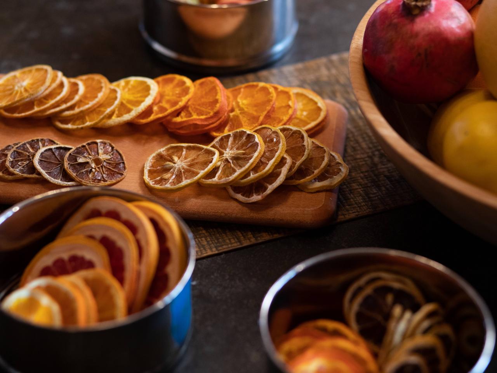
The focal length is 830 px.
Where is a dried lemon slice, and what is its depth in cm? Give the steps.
Position in the image: (179, 165)
Endpoints: (143, 177), (218, 154)
Apparent size = √((218 - 143)² + (177 - 154)²) = 78 px
True size ≈ 5.8 cm
Depth = focal length × true size / apparent size = 830 × 5.8 / 78 = 61.7 cm
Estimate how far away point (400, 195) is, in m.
0.605
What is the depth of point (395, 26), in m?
0.541
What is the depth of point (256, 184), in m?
0.591
